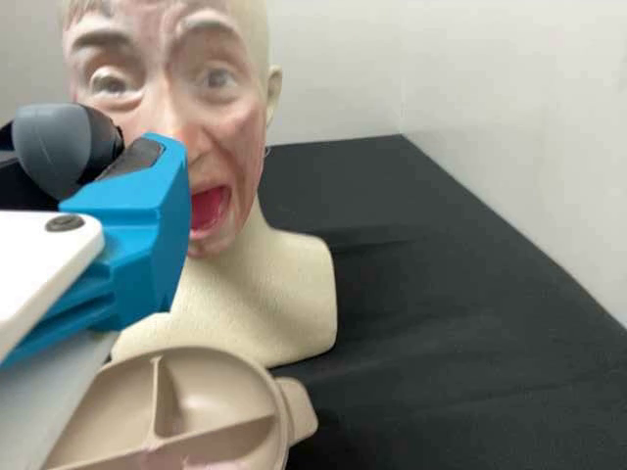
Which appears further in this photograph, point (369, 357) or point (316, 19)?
point (316, 19)

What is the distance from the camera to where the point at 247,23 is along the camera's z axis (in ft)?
0.86

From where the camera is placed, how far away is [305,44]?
891 mm

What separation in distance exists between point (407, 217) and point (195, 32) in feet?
1.39

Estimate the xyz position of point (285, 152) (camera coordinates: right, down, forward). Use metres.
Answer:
(-0.075, -0.168, 0.917)

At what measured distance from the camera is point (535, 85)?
0.49 metres

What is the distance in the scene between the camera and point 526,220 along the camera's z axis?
0.52 metres

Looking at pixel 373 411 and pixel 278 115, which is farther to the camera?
pixel 278 115

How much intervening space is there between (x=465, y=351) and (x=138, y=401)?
10.68 inches

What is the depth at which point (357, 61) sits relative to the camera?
90.8 centimetres

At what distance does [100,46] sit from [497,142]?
0.50m

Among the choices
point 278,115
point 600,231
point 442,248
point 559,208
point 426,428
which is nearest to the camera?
point 426,428

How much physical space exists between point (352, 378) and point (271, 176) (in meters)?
0.50

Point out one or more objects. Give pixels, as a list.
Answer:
- spoon handle (59, 147)

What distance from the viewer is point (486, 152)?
1.992 ft

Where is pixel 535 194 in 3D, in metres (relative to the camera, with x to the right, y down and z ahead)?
(0.256, -0.041, 0.506)

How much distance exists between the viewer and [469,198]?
63.5 cm

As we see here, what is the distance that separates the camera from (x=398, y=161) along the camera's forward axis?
0.80 m
